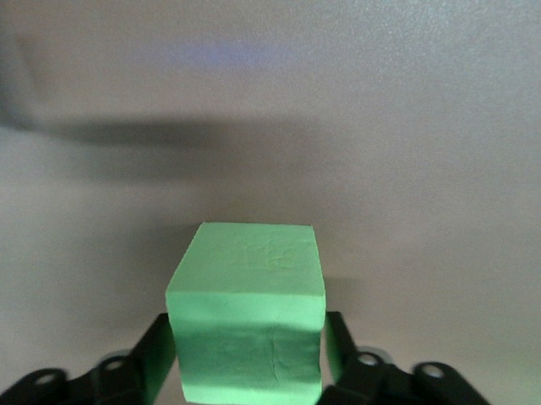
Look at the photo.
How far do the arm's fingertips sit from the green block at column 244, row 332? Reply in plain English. Distance is 4.0 centimeters.
